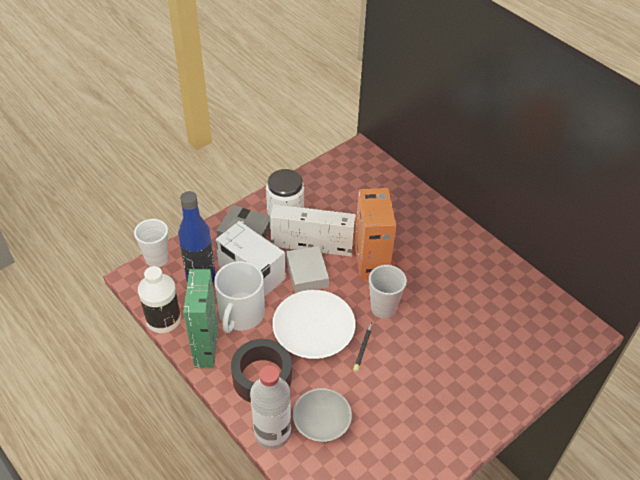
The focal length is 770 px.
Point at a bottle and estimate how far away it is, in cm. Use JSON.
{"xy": [195, 237], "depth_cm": 141.7}
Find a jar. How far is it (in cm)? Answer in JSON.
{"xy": [285, 189], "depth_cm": 157.8}
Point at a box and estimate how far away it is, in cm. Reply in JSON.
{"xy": [307, 269], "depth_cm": 152.6}
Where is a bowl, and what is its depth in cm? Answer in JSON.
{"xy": [313, 324], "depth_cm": 147.1}
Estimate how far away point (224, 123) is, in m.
2.99
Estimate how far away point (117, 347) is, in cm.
230.5
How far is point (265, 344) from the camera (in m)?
1.39
